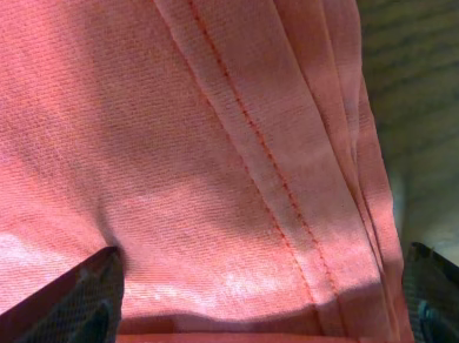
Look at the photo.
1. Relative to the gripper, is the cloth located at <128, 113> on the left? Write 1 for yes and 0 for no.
1
